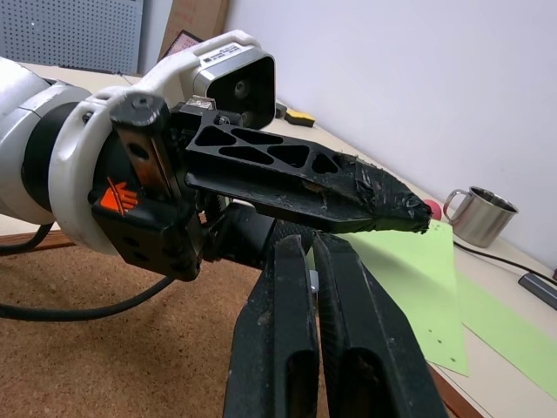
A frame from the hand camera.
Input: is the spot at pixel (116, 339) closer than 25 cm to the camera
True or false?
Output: true
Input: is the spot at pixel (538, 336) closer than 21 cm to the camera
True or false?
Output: false
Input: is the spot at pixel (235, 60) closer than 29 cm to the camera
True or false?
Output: true
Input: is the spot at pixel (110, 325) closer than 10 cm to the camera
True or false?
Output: false
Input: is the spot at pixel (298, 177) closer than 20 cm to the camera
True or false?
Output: true
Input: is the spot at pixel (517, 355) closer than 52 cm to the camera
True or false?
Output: true
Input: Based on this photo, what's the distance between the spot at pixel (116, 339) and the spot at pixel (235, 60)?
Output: 15.8 cm
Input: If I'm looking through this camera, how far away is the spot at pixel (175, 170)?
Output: 10.9 cm
